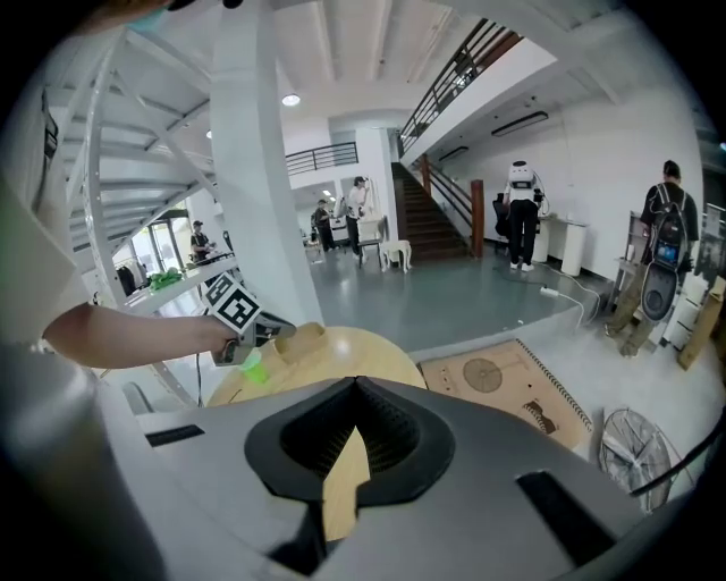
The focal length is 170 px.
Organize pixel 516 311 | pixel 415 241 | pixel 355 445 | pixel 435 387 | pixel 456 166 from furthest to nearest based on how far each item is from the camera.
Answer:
1. pixel 456 166
2. pixel 415 241
3. pixel 516 311
4. pixel 435 387
5. pixel 355 445

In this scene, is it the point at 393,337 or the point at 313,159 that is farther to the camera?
the point at 313,159

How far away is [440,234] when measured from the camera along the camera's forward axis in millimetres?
3110

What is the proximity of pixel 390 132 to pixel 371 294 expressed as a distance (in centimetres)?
651.9

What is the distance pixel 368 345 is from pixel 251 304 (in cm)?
37.2

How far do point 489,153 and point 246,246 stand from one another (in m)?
4.853

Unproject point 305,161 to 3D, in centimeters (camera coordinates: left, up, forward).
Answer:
(185.3, 432.2, 479.2)

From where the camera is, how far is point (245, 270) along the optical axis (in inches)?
24.67

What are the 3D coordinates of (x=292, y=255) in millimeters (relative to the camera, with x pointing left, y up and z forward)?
(289, 148, 682)

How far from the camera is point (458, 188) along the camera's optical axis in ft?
9.113

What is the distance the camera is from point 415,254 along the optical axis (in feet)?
9.258

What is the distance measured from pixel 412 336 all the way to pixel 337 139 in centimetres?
704.4

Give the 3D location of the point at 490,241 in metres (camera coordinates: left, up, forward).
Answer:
(-3.216, 1.251, 3.607)

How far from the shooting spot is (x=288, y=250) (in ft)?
2.130

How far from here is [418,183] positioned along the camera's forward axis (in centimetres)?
420.4

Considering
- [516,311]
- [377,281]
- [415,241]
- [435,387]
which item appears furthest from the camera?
[415,241]

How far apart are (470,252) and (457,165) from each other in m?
3.082

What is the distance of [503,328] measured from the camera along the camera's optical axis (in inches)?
40.88

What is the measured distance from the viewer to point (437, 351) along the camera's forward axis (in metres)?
1.037

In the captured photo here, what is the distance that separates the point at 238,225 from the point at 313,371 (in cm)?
59.4

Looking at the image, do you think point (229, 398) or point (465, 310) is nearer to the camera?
point (229, 398)

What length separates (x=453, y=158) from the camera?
3821 mm

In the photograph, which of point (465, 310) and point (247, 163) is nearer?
point (247, 163)
